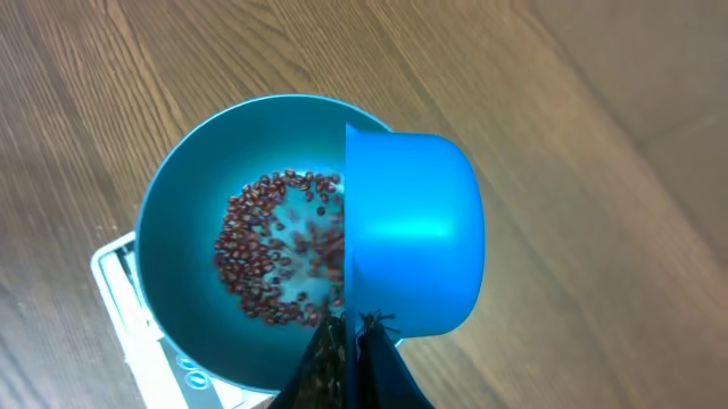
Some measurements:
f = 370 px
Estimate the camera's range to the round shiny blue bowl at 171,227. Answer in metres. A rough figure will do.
0.22 metres or so.
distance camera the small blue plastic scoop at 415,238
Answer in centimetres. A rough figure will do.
Estimated at 10 centimetres.
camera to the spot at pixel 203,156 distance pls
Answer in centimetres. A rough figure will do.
Estimated at 23 centimetres.
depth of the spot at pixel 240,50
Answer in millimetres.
Depth: 342 millimetres.
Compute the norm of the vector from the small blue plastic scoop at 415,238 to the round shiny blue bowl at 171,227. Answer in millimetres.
Approximately 178 millimetres.
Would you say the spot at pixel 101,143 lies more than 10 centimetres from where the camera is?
Yes
